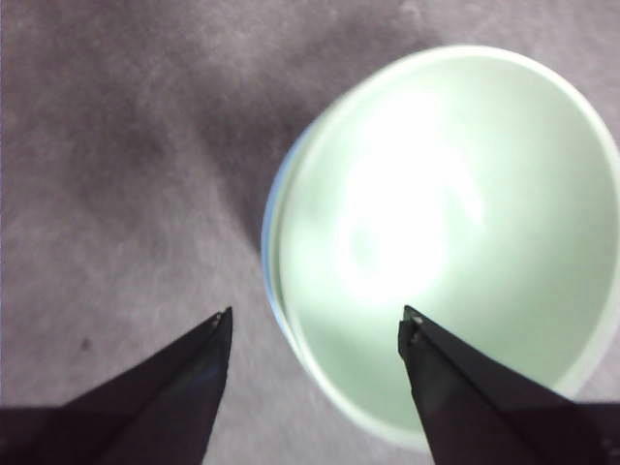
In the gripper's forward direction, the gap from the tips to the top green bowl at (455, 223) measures 10.8cm.
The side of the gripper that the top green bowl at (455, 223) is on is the right.
